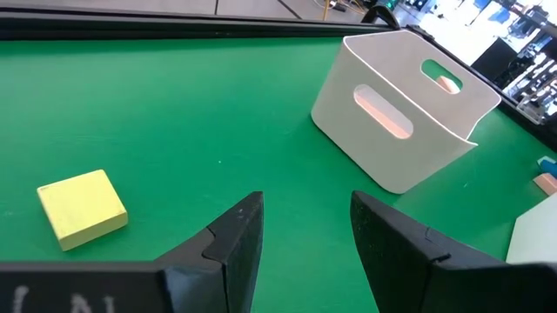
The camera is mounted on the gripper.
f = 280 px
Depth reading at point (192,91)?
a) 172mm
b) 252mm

b

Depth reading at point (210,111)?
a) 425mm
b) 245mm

b

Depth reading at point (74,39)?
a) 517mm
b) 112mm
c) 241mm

c

